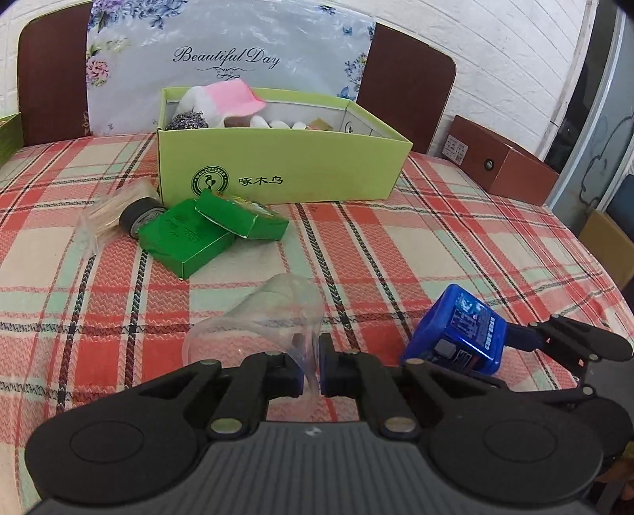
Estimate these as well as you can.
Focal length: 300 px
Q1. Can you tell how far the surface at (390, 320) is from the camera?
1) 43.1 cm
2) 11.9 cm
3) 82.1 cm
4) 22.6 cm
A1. 4

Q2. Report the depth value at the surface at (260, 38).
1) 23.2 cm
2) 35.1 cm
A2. 2

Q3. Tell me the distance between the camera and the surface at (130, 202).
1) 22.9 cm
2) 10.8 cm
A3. 1

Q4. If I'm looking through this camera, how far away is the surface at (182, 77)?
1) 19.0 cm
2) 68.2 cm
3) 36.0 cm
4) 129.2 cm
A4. 3

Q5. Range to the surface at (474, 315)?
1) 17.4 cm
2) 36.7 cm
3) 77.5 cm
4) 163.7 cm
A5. 1

